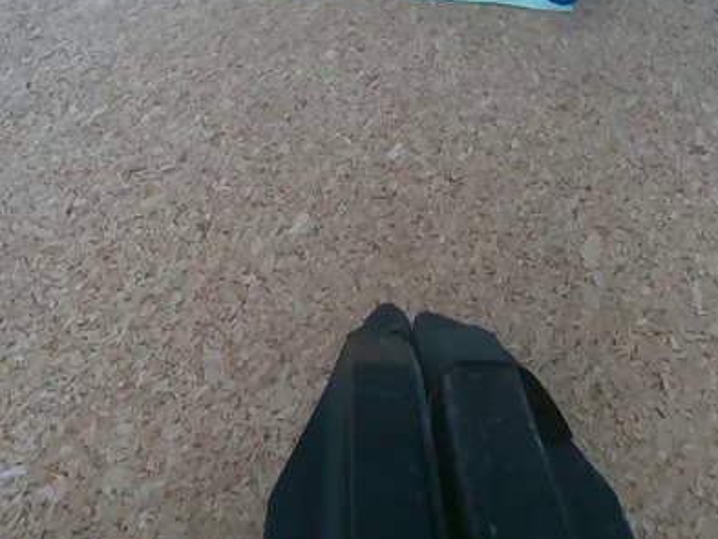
Measured from the camera, the point at x=565, y=174 is 13.2cm away.
The estimated depth of the point at x=21, y=95 from the camera is 15.3cm.
Comparing the point at x=295, y=134 and the point at x=499, y=253, the more distant object is the point at x=295, y=134.
The distance between the lens and the point at x=360, y=123 is 14.3cm.
The distance from the camera to the point at x=576, y=88 is 14.8cm.
The point at x=565, y=174 lies at a distance from the point at x=295, y=134 of about 5.2cm.
The distance of the point at x=576, y=88 from the point at x=360, y=123 is about 4.6cm.
The point at x=21, y=95 and the point at x=499, y=253 are 10.8cm apart.
